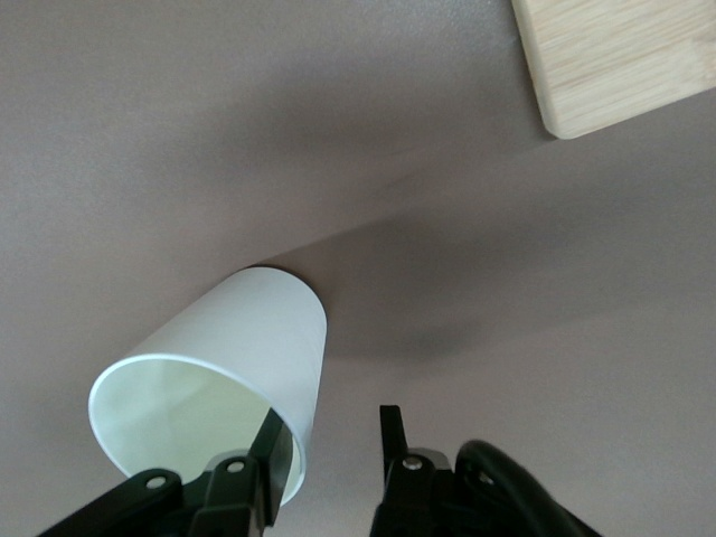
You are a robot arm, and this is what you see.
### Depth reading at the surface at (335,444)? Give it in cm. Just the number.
25.3

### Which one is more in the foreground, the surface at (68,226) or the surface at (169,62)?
surface at (169,62)

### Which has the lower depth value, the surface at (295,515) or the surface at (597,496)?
surface at (597,496)

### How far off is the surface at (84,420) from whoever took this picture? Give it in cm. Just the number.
27.4

